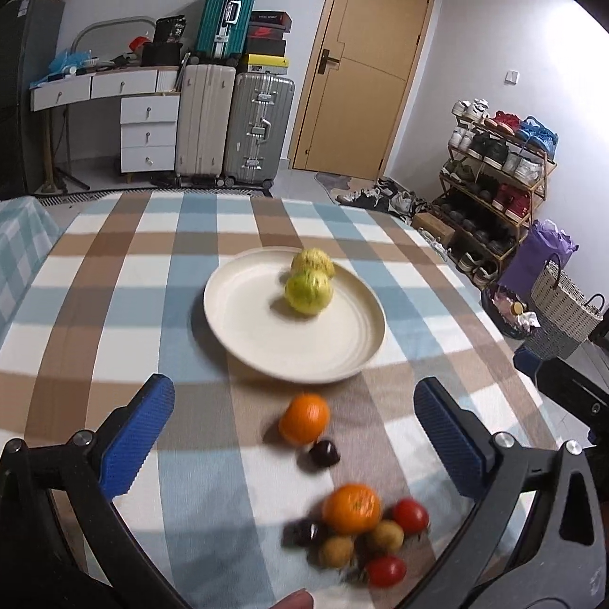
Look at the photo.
the move from the cream plate seen at (248, 311) to the smooth yellow-green fruit seen at (307, 288) in camera left/right, up/down, forward/back?
[A] 6.4cm to the right, then 2.5cm up, then 1.4cm back
[B] 6.4cm to the left, then 2.5cm down, then 1.4cm back
[C] 6.4cm to the left, then 2.5cm up, then 1.4cm back
[D] 6.4cm to the right, then 2.5cm down, then 1.4cm back
A
Suppose the fingers open to 2cm. Is the smooth yellow-green fruit seen at (307, 288) narrow enough to slip between them?
[A] Yes
[B] No
B
The smooth yellow-green fruit seen at (307, 288) is where the dark cherry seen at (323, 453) needs to go. Does it have to move closer to the camera or farther from the camera?
[A] closer
[B] farther
B
The dark cherry remains still. In the picture, must the smooth yellow-green fruit seen at (307, 288) travel down or up to get to it?
[A] up
[B] down
B
